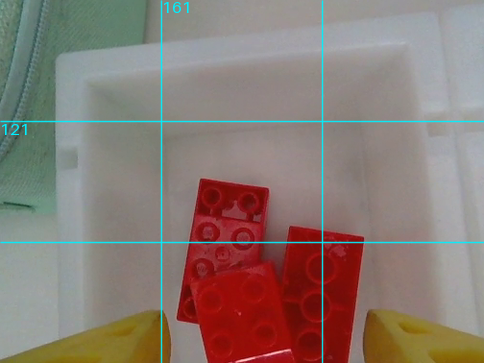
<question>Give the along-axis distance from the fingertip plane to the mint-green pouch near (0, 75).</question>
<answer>~4.4 cm</answer>
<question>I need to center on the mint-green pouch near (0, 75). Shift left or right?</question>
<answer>Left</answer>
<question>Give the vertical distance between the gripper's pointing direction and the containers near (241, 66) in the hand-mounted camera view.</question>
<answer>Up by 5.5 cm</answer>
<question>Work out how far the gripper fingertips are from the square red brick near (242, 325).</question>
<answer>~4.7 cm</answer>
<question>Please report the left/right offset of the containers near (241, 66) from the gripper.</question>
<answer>Left by 0.8 cm</answer>
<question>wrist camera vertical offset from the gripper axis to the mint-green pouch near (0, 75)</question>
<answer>Up by 5.5 cm</answer>
